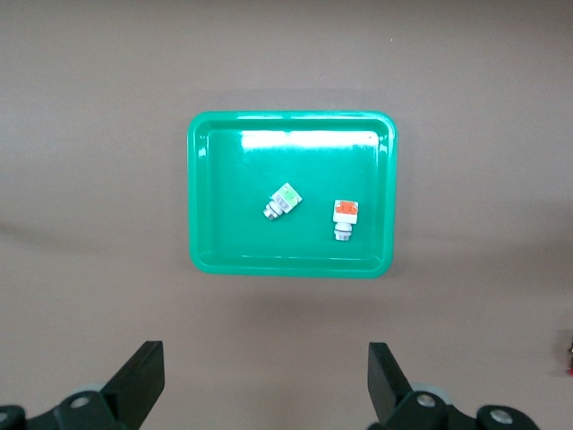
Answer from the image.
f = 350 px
[request] Estimate the camera's range to the orange block at 343,217. (Unit: millimetres) Answer in JSON.
[reply] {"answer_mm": 551}
[request] I'd like the distance from the camera to the green block at 286,200. (Unit: millimetres) Answer in JSON.
[reply] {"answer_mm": 556}
[request] Could you estimate how far the green tray at 290,116 is from the camera in millimetres? Answer in JSON.
[reply] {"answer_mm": 543}
[request] In this image, is the spot at pixel 522,88 over 1000 mm away from the camera? Answer in JSON.
[reply] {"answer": false}
